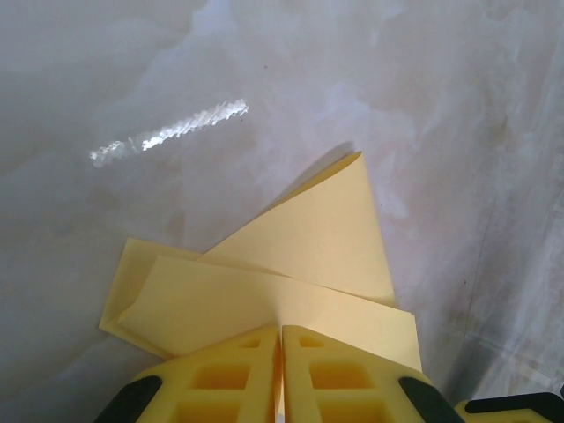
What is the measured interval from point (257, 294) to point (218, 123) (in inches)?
1.67

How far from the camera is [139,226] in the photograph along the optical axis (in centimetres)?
6.6

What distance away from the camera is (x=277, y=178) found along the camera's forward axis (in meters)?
0.085

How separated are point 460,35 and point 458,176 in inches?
2.09

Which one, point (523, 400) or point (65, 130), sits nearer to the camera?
point (65, 130)

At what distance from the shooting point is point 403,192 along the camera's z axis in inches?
4.71

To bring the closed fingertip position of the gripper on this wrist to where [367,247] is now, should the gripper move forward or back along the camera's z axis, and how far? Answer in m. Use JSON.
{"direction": "forward", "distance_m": 0.018}

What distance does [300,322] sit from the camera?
0.098 metres

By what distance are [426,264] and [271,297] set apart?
78 mm

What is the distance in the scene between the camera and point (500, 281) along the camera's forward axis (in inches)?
7.63

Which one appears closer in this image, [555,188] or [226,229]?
[226,229]

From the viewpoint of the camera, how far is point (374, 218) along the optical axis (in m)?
0.111

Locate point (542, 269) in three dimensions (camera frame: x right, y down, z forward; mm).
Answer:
(186, 38, 240)

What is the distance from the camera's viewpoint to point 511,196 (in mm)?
182

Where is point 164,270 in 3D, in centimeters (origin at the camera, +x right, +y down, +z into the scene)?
(-2.3, 1.1, 7.1)

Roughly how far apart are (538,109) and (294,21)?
0.172 metres

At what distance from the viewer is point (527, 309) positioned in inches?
9.21

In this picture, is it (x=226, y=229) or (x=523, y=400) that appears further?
(x=523, y=400)

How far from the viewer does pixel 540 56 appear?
0.572 feet

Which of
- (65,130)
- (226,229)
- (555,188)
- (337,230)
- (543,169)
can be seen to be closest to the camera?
(65,130)

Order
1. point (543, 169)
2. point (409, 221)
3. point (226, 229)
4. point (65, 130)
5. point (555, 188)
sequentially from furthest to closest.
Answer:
point (555, 188) > point (543, 169) > point (409, 221) > point (226, 229) > point (65, 130)

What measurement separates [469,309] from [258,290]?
0.136 meters

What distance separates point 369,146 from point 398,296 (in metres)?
0.060

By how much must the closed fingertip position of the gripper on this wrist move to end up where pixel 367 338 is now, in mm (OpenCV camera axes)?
(31, 9, 26)

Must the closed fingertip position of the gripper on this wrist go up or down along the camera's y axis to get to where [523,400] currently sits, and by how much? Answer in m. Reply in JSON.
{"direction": "down", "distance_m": 0.042}

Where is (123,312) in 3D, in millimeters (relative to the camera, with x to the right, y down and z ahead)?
(-30, 19, 67)

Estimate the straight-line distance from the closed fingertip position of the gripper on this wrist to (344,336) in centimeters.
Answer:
2.9
